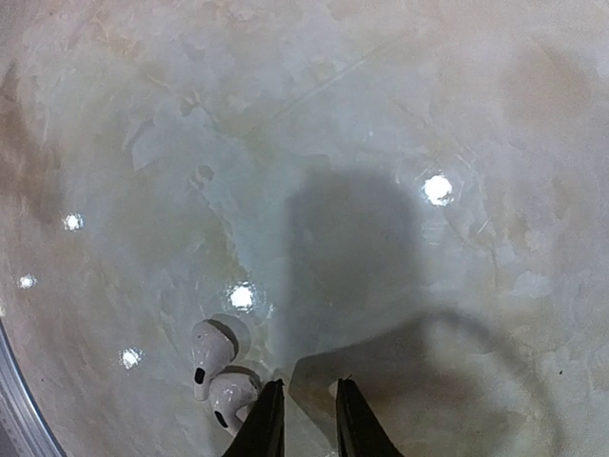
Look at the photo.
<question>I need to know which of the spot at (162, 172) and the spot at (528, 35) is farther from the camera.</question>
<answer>the spot at (162, 172)</answer>
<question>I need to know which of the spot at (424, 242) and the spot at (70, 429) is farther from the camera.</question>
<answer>the spot at (70, 429)</answer>
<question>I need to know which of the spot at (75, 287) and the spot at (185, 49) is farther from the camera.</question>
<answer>the spot at (75, 287)</answer>
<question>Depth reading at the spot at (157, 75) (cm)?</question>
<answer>around 11.2 centimeters</answer>
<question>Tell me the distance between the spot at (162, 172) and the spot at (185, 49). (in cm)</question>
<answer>around 5.0 centimeters</answer>
